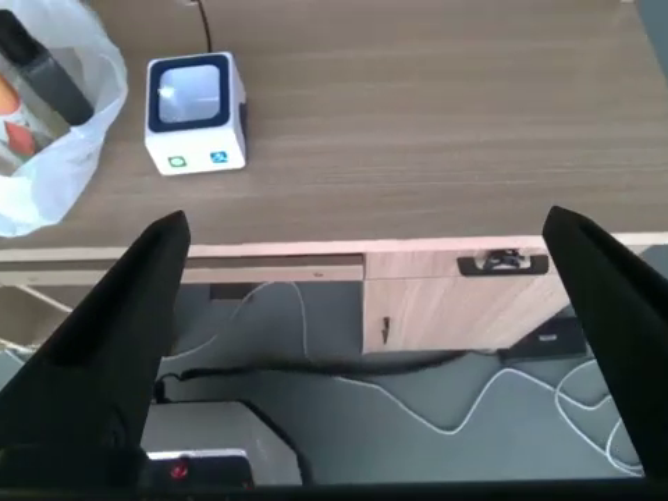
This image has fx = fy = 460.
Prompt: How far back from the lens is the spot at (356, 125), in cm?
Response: Its depth is about 45.7 centimetres.

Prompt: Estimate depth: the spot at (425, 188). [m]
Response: Depth: 0.422 metres.

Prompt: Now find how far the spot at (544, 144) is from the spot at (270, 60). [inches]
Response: Looks like 11.9 inches.

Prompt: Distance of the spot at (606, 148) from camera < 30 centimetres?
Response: No

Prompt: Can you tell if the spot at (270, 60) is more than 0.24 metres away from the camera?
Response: Yes

